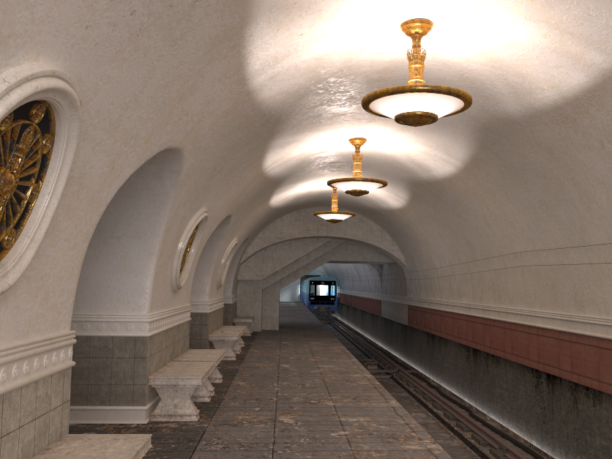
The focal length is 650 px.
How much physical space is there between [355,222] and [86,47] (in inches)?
675

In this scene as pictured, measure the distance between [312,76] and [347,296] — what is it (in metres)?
34.8

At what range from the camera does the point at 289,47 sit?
588 centimetres

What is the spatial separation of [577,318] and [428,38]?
4.66m

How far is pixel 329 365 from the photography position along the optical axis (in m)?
12.8

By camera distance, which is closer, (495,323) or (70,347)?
(70,347)

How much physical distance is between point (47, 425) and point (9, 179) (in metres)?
1.91

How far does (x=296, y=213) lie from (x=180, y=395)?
13.0 m

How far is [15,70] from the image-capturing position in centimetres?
290

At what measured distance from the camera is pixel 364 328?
3280 centimetres

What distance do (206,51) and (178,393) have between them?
169 inches

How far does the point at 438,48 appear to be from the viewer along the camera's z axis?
6.55 meters

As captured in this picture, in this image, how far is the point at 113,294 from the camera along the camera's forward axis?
7.50 meters

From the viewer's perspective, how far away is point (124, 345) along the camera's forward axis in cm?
746

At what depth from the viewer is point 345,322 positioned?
4282 centimetres

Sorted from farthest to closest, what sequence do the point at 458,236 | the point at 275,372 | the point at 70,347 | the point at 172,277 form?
the point at 458,236 → the point at 275,372 → the point at 172,277 → the point at 70,347

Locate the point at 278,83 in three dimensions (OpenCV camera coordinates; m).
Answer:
(-0.28, -1.51, 6.75)

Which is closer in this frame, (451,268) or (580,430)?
(580,430)

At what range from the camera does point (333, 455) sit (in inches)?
239

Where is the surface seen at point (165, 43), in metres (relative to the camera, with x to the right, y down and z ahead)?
(-0.90, -1.19, 4.19)

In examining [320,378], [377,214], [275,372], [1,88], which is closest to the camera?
[1,88]

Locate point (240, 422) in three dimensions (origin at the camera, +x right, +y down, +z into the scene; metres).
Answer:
(-0.75, 2.22, 7.50)

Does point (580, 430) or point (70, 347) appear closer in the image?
point (70, 347)
